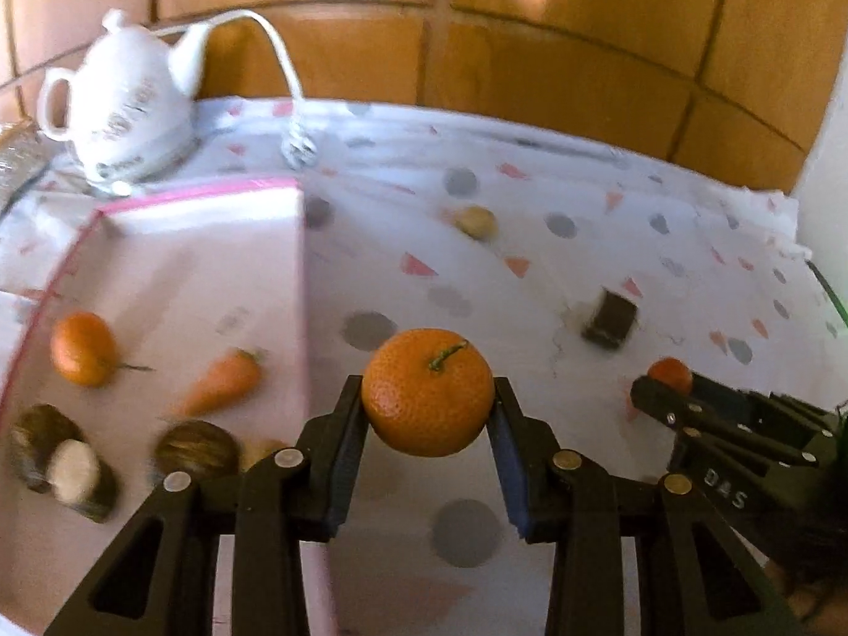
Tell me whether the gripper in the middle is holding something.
Yes, the gripper is holding something between its jaws.
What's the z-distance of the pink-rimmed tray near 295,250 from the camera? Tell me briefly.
That's 9.8 inches.
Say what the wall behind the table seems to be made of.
The wall seems to be made of glossy brown tiles.
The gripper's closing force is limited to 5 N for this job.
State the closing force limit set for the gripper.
The closing force limit is 5 N.
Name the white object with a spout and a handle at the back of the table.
It is a kettle, or something shaped like a teapot.
